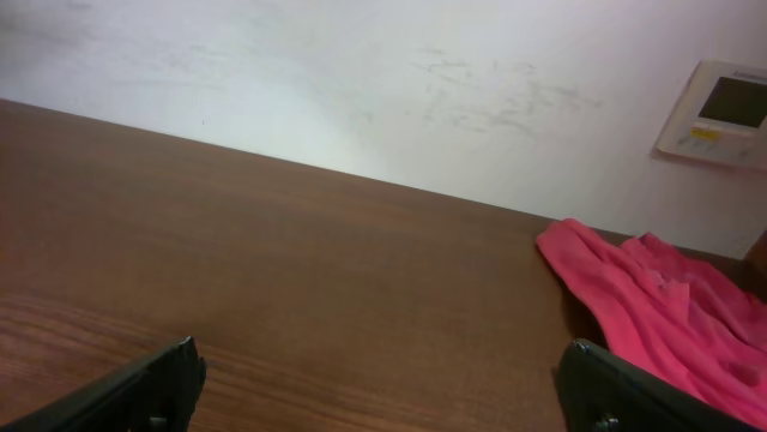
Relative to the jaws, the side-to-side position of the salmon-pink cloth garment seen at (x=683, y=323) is 29.1 cm to the right.
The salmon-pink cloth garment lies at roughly 37.0 cm from the camera.
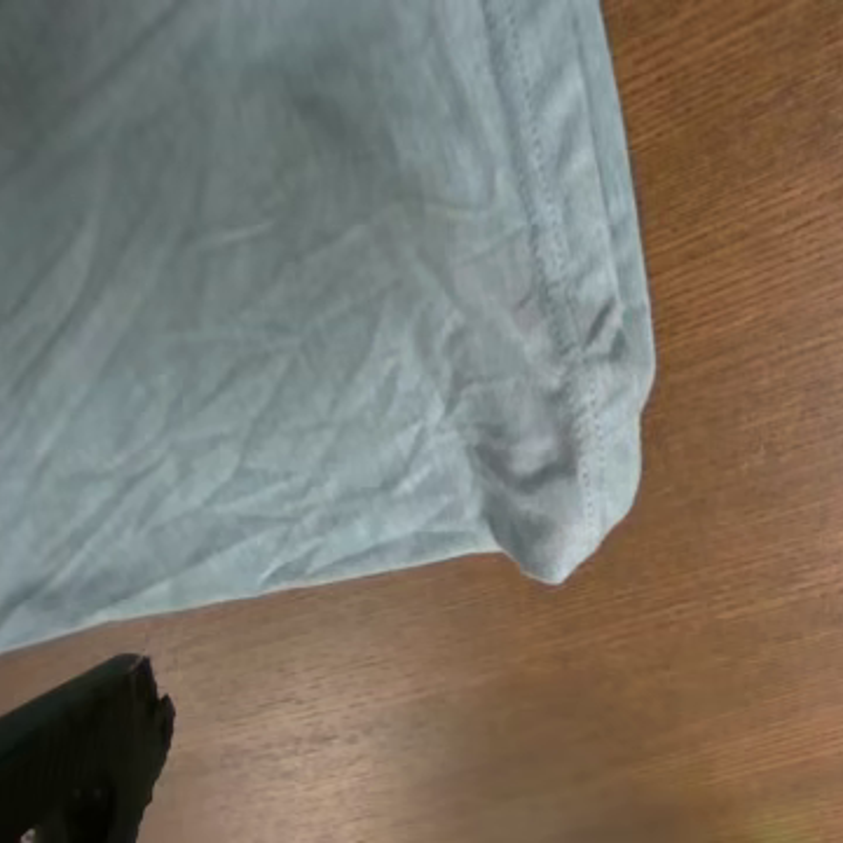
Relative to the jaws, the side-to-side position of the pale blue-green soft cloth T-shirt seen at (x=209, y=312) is 9.6 cm to the left.
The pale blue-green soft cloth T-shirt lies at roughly 23.7 cm from the camera.
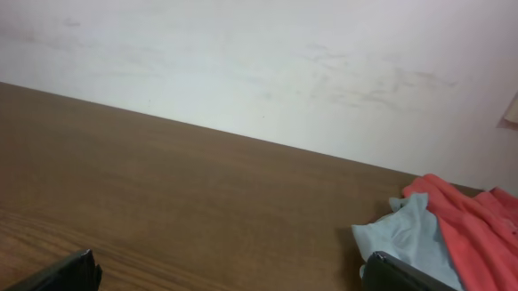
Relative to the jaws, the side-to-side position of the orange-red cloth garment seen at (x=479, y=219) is 32.9 cm to the right.
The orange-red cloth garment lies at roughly 38.1 cm from the camera.
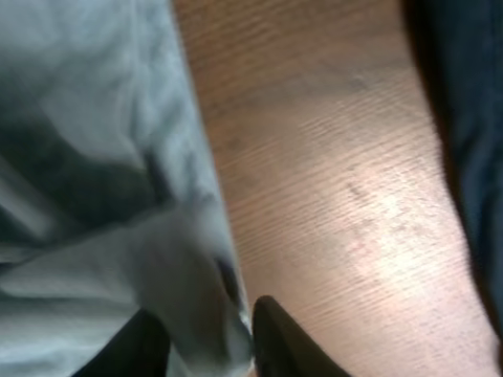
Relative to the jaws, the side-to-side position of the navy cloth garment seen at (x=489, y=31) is 8.0 cm to the right.
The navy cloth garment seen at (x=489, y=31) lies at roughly 9.6 cm from the camera.
